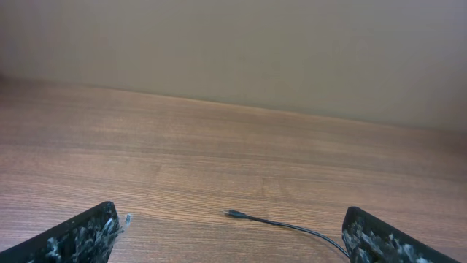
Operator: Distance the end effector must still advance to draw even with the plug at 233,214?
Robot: Still 161 mm.
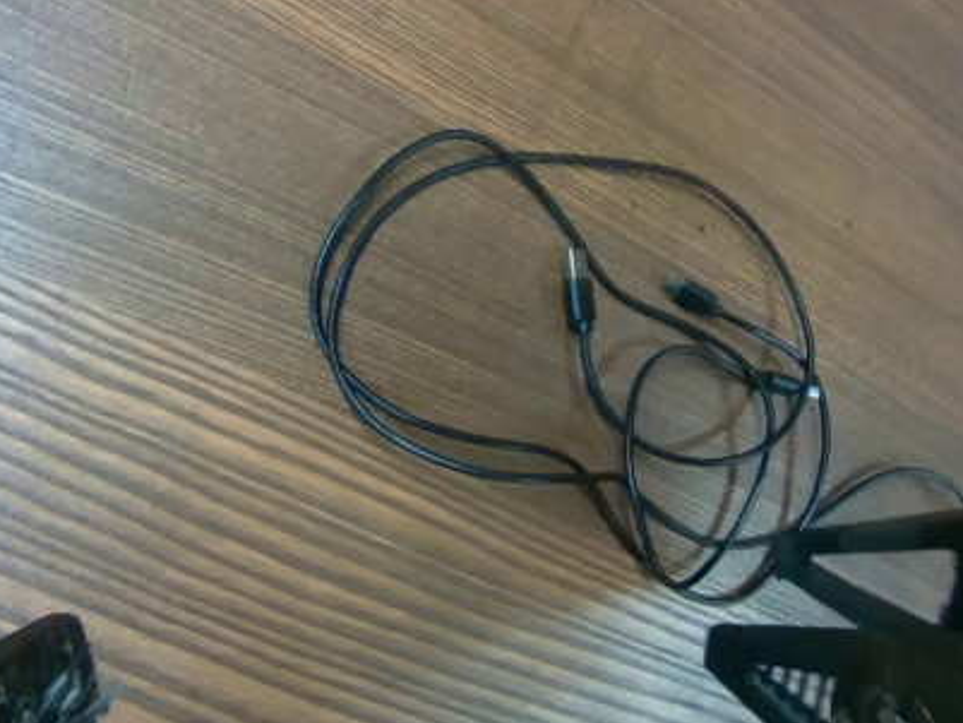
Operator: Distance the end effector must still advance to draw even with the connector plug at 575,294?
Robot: Still 227 mm.
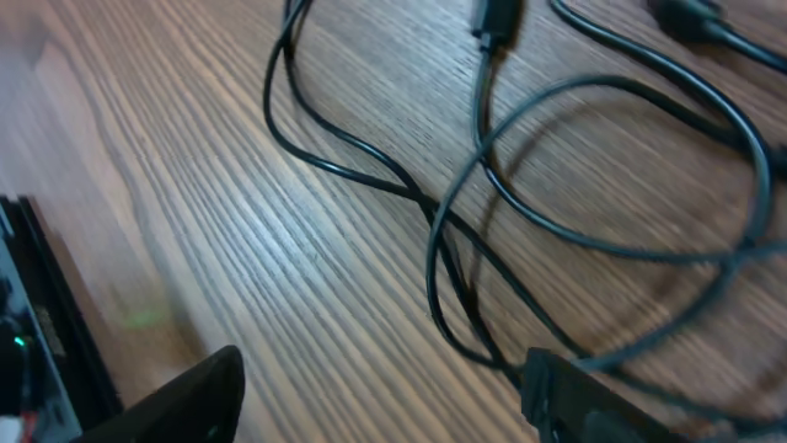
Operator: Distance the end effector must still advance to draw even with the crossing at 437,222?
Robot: Still 57 mm.
